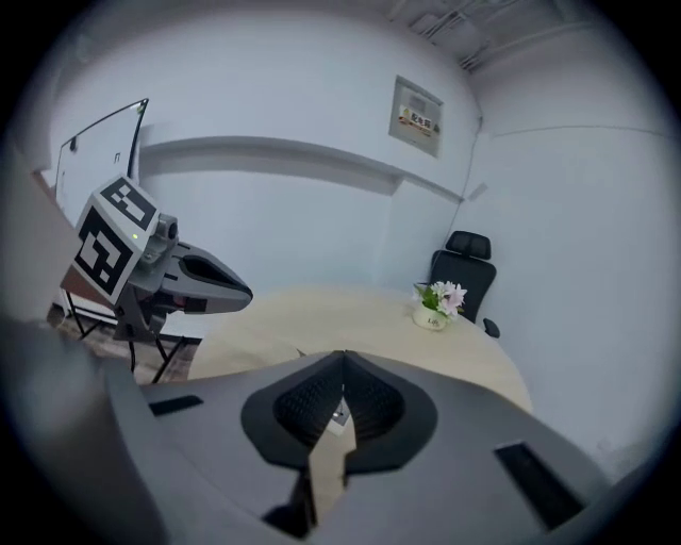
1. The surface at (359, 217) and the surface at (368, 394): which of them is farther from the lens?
the surface at (359, 217)
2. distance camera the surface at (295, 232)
approx. 100.0 centimeters
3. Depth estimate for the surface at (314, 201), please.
approx. 97.4 centimeters
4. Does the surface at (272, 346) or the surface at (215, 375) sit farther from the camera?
the surface at (272, 346)
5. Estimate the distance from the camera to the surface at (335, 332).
approx. 46.2 centimeters
